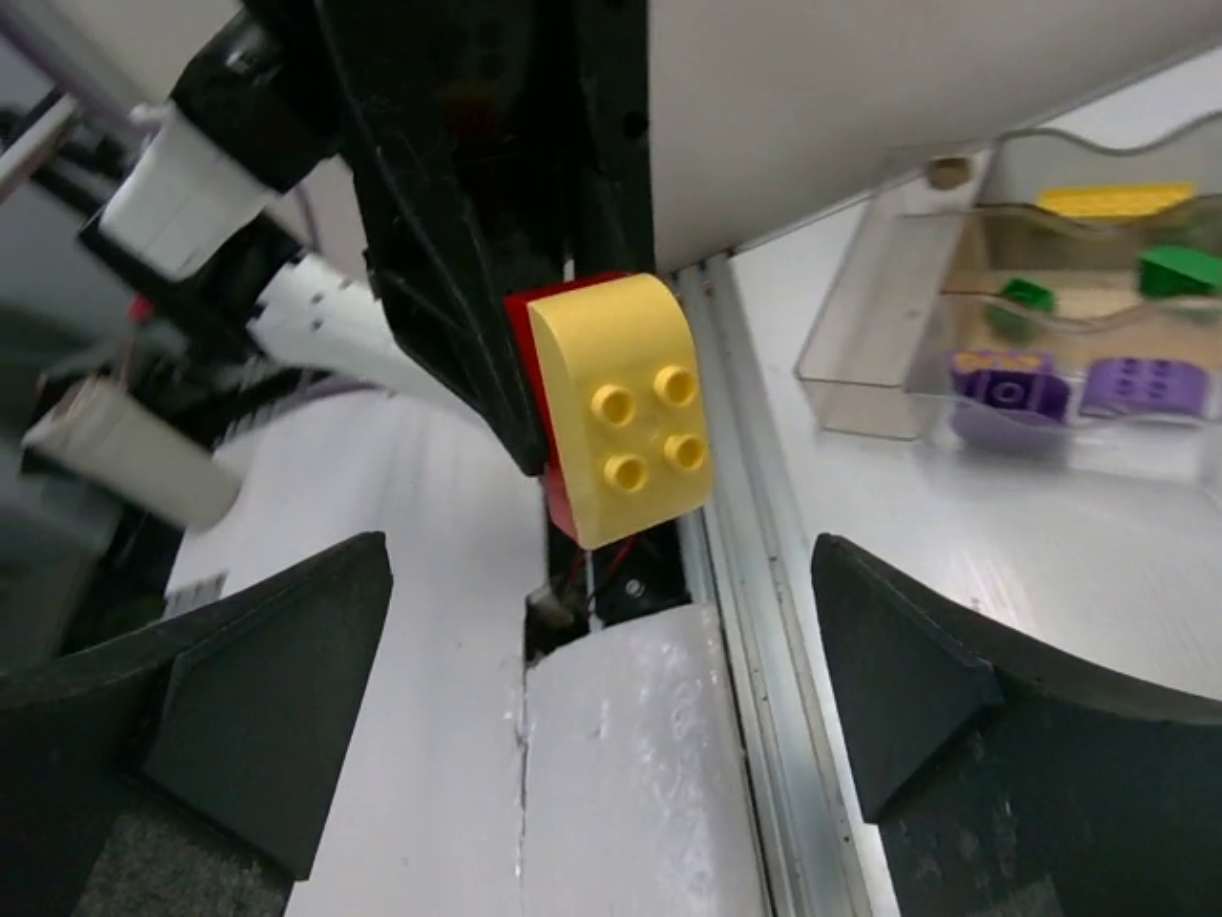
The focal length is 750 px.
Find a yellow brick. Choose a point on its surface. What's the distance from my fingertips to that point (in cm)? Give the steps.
Where the fingertips would meet: pixel (598, 549), depth ≈ 14.9 cm
Yellow brick: pixel (617, 352), depth ≈ 16.7 cm
Forward = object depth - fingertip depth = 16.7 - 14.9 = 1.8 cm
Right of the fingertips ≈ 0.4 cm
Down from the fingertips ≈ -4.1 cm
Total distance = sqrt(forward^2 + right^2 + down^2) = sqrt(1.8^2 + 0.4^2 + (-4.1)^2) = 4.5 cm
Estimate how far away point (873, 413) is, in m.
0.49
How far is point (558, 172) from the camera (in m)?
0.22
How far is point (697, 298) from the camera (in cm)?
71.0
